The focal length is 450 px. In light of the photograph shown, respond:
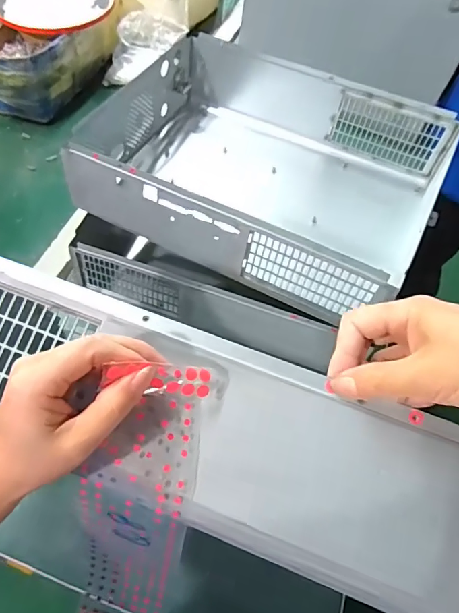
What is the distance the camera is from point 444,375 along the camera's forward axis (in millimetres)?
234

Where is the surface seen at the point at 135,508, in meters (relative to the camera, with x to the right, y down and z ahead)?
(-0.059, 0.124, 0.265)

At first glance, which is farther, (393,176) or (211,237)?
(393,176)

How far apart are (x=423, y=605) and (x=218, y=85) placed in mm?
722

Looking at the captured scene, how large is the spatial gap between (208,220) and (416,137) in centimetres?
34.8

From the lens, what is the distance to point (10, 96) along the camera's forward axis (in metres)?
0.817

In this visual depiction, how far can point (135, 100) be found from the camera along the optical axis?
634 millimetres

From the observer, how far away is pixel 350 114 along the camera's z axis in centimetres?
68.4

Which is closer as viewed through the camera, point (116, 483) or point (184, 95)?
point (116, 483)

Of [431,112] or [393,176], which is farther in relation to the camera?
[393,176]

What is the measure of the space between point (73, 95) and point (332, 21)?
1.938 ft

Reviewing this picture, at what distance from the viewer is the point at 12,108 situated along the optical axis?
856 millimetres

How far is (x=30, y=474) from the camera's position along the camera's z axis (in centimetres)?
22.3

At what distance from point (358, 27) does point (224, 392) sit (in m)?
1.053

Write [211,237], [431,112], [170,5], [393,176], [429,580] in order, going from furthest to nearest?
[170,5]
[393,176]
[431,112]
[211,237]
[429,580]

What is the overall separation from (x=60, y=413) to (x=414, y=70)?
3.723 ft

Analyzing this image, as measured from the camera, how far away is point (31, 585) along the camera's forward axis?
111.3 cm

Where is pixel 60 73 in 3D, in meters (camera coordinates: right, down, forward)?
(-0.324, -0.437, 0.842)

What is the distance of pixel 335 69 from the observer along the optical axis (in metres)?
1.112

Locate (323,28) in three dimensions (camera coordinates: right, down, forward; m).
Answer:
(0.201, -0.615, 1.061)

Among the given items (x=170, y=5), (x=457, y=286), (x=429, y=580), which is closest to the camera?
(x=429, y=580)

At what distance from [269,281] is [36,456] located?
14.83 inches

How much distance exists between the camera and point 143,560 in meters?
0.326
